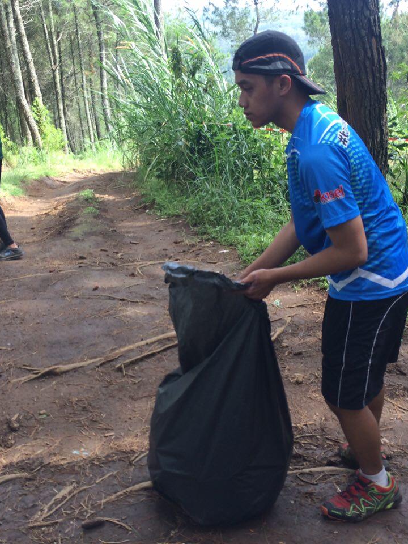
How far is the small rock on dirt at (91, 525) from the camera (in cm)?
205.5
